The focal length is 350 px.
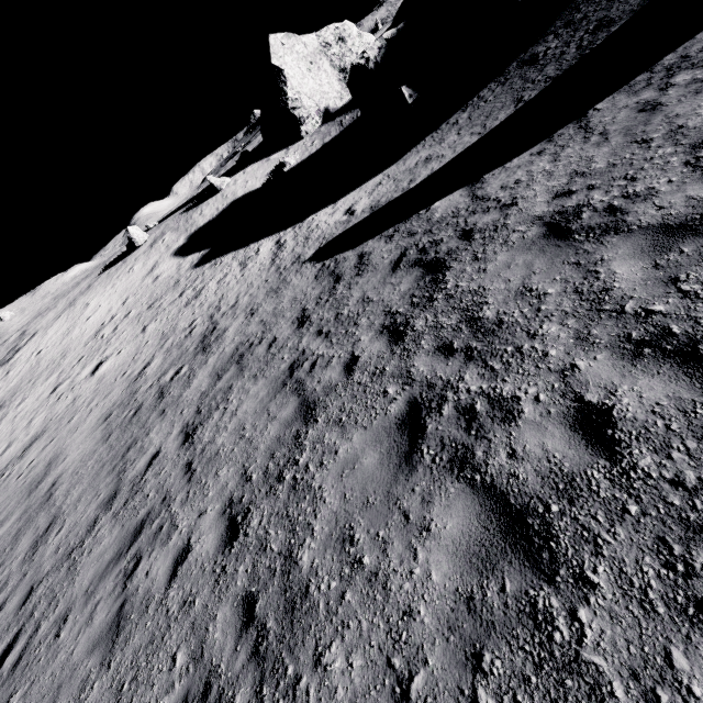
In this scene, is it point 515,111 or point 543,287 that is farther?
point 515,111

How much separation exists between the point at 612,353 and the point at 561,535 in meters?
1.95

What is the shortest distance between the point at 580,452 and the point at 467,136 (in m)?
15.3

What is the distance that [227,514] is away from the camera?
548 centimetres

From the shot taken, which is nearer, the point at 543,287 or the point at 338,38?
the point at 543,287

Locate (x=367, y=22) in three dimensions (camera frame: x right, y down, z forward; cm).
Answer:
(357, -7365, 7869)

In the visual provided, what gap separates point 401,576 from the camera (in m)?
3.20

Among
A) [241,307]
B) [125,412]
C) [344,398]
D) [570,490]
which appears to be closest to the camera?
[570,490]

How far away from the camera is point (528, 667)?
2289 millimetres

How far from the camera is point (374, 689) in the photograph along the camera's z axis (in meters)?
2.71

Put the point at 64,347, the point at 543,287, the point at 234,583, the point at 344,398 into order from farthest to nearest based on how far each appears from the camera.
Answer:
the point at 64,347, the point at 344,398, the point at 543,287, the point at 234,583

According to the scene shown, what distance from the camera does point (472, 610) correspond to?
2.69m

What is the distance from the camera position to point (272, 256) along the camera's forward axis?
1831 centimetres

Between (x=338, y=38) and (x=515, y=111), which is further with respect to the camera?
(x=338, y=38)

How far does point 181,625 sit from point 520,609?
4.12m

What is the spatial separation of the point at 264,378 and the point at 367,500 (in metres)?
5.13

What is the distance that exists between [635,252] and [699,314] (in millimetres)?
1441

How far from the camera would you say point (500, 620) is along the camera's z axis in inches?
100

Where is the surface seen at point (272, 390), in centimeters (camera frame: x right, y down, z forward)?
(-174, 86, 777)

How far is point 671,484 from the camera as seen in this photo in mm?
2527

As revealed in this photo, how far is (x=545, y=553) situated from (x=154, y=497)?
7373mm

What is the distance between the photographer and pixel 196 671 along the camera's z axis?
150 inches

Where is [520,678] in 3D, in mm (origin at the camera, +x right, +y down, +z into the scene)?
(1092, 2117, 2277)
